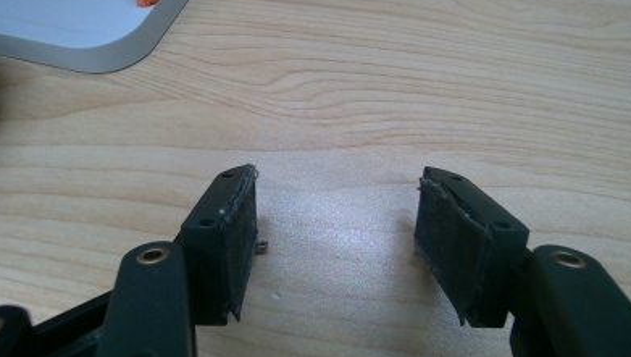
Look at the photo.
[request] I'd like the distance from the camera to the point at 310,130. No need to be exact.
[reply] Around 13 centimetres
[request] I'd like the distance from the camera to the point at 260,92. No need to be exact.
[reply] Around 14 centimetres
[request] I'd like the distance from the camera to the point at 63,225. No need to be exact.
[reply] Around 11 centimetres
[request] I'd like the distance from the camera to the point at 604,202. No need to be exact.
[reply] Around 12 centimetres
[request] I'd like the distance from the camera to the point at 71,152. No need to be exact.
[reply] Around 12 centimetres
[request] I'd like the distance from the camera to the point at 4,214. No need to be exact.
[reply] Around 11 centimetres
